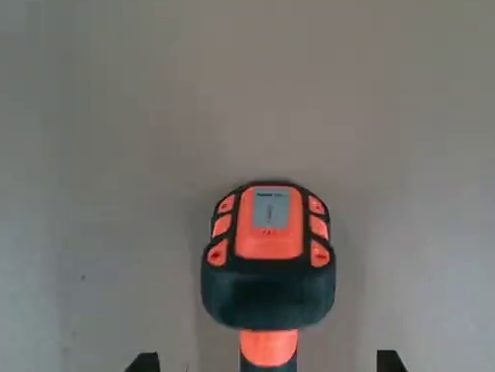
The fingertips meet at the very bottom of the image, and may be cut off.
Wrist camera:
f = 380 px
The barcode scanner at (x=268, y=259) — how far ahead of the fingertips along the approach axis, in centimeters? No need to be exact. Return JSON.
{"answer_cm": 3}

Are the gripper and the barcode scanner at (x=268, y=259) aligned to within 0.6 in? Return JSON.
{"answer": false}

